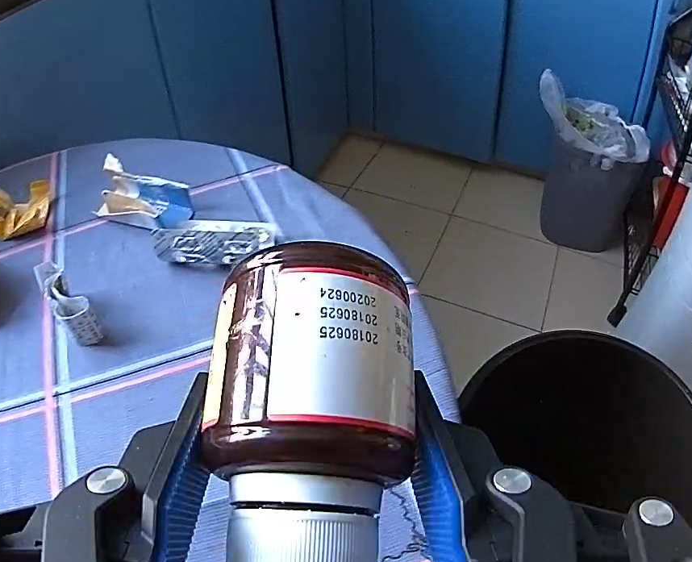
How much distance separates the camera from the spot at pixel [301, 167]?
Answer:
About 52 in.
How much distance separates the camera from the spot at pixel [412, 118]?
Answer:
About 56 in.
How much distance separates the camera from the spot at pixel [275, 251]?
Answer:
About 4 in.
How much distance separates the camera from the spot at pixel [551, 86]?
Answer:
About 39 in.
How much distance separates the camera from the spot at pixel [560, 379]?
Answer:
About 15 in.
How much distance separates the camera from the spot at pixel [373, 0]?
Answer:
About 47 in.
